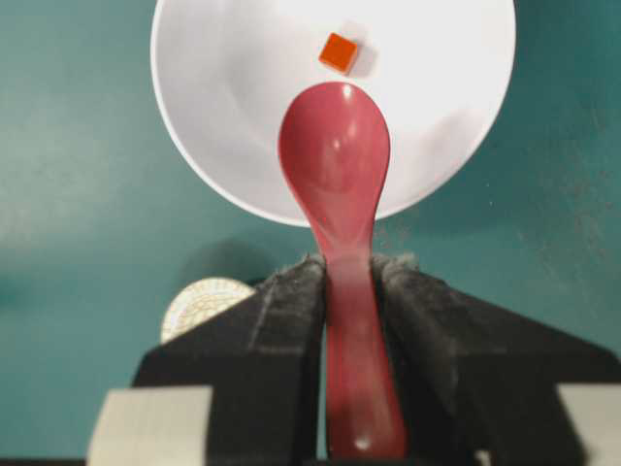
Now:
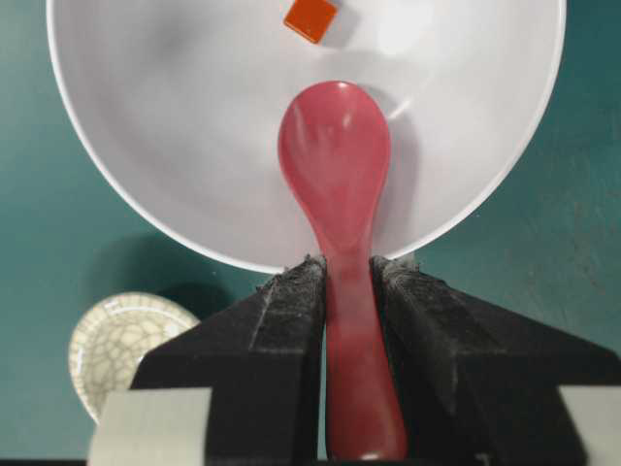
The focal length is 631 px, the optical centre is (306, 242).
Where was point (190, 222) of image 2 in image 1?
[250, 197]
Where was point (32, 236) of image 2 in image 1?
[135, 249]
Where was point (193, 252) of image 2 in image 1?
[259, 253]
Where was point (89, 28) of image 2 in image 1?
[178, 70]
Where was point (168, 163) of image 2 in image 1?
[234, 161]
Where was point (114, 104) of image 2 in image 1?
[195, 121]
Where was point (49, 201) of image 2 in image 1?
[149, 220]
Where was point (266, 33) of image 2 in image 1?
[307, 72]
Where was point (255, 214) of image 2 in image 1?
hidden
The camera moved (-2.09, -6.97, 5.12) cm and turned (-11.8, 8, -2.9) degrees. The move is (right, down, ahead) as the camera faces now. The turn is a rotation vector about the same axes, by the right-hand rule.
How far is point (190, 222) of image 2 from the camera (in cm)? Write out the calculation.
In image 1: (250, 197)
Lens distortion: small
Corrected for the turn = (250, 197) rotated by (11.8, -8, 2.9) degrees = (161, 54)
Parallax in y = 54 − 222 = -168 px
Pixels from centre = 54 − 242 = -188 px
Depth = (focal length × move down − pixels from centre × move ahead) ÷ parallax = (631 × (-6.97) − (-188) × 5.12) ÷ (-168) = (-4398.07 − (-962.56)) ÷ (-168) = -3435.51 ÷ (-168) = 20.4 cm
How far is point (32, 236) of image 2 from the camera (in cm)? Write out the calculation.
In image 1: (135, 249)
Lens distortion: small
Corrected for the turn = (135, 249) rotated by (11.8, -8, 2.9) degrees = (34, 103)
Parallax in y = 103 − 236 = -133 px
Pixels from centre = 103 − 242 = -139 px
Depth = (focal length × move down − pixels from centre × move ahead) ÷ parallax = (631 × (-6.97) − (-139) × 5.12) ÷ (-133) = (-4398.07 − (-711.68)) ÷ (-133) = -3686.39 ÷ (-133) = 27.7 cm
